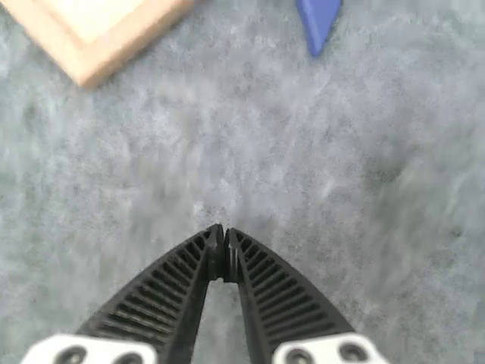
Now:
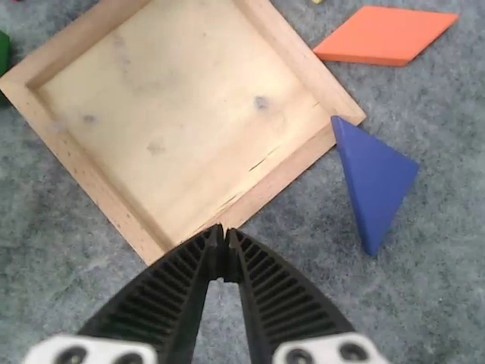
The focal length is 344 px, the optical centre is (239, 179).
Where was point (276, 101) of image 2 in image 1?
out of view
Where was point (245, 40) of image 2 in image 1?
out of view
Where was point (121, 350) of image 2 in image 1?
on the gripper
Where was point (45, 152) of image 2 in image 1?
out of view
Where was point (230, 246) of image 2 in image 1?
on the gripper
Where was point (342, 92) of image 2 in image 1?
out of view
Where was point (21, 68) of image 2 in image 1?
out of view
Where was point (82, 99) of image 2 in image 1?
out of view
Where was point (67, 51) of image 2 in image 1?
out of view
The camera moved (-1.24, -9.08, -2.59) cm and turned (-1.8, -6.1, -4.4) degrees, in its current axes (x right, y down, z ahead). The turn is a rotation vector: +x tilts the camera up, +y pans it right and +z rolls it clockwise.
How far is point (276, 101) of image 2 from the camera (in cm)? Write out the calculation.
Match in image 1: out of view, so can't triangulate
Estimated depth: about 16.9 cm
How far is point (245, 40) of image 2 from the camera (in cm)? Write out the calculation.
Match in image 1: out of view, so can't triangulate
Estimated depth: about 17.3 cm
